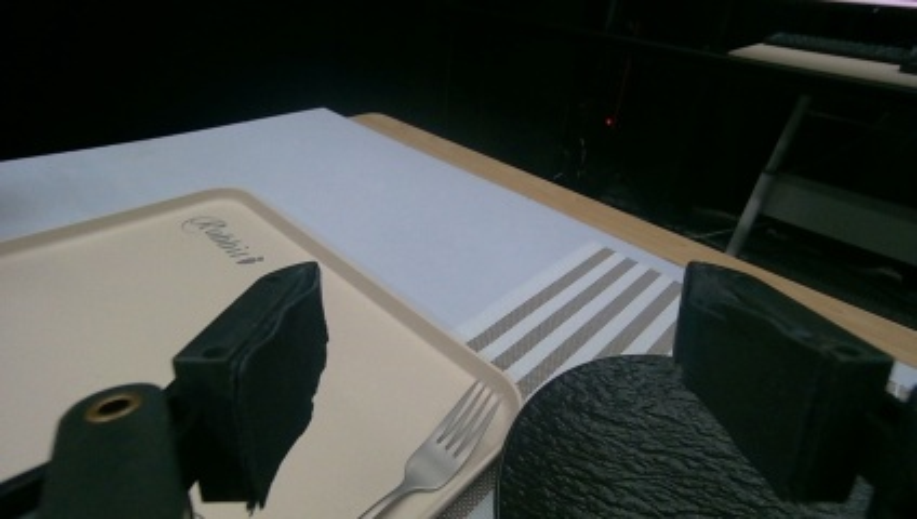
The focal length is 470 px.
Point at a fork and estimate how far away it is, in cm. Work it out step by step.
Location: (433, 463)
Edge pixels: (420, 448), (452, 476)
Apparent size = √((452 − 420)² + (476 − 448)²) = 43 px
Actual size ≈ 2.3 cm
Depth = focal length × actual size / apparent size = 470 × 2.3 / 43 = 25.1 cm
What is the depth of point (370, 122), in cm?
73.5
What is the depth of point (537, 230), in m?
0.462
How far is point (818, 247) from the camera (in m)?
1.546
